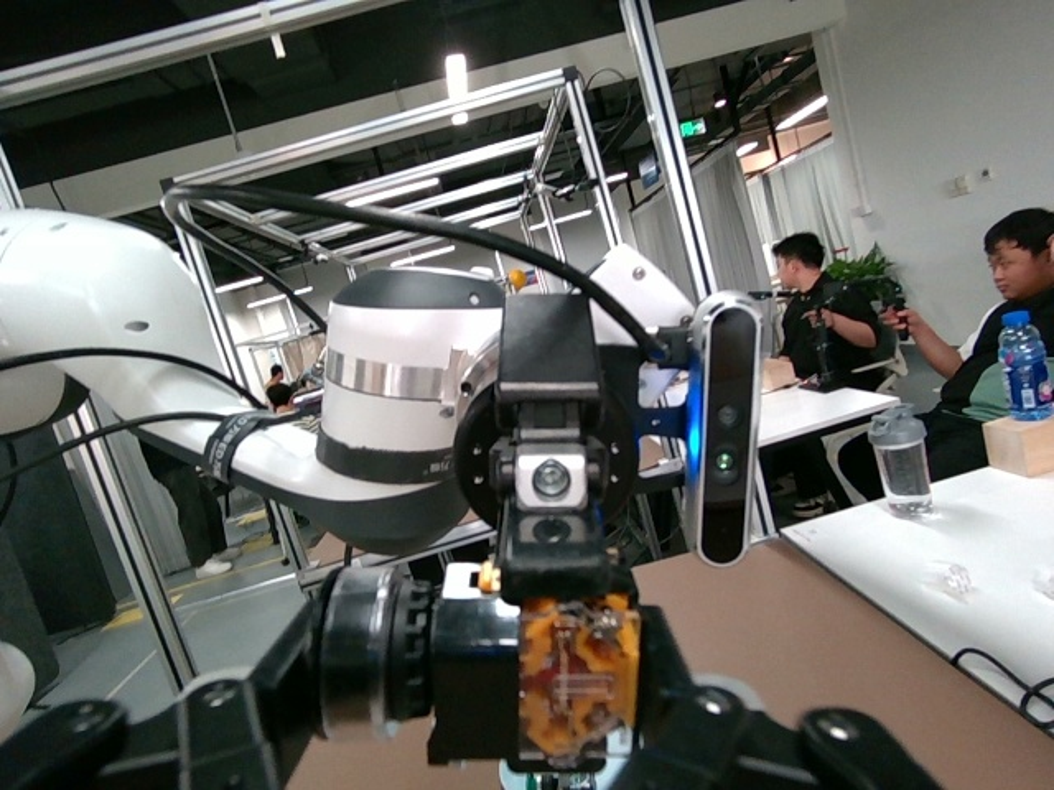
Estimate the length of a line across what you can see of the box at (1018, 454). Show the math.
Actual size: about 9.9 cm
Endpoints: (1018, 422), (1018, 473)
Apparent size = 473 - 422 = 51 px
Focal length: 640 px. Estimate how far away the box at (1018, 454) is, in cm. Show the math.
Distance from the camera = focal length * actual size / apparent size = 640 * 9.9 / 51 = 124.2 cm
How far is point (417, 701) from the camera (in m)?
0.12
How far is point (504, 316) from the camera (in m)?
0.20
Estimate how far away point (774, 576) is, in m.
1.09
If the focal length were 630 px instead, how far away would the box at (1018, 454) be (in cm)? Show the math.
Distance from the camera = focal length * actual size / apparent size = 630 * 9.9 / 51 = 122.3 cm
